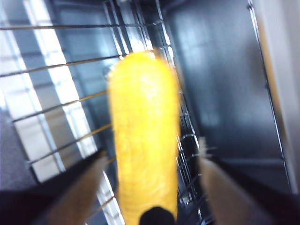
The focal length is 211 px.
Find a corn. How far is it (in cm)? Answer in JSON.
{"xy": [145, 141], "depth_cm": 13.0}
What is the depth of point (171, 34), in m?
0.287
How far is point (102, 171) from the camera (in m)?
0.117
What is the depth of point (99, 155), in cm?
11.3
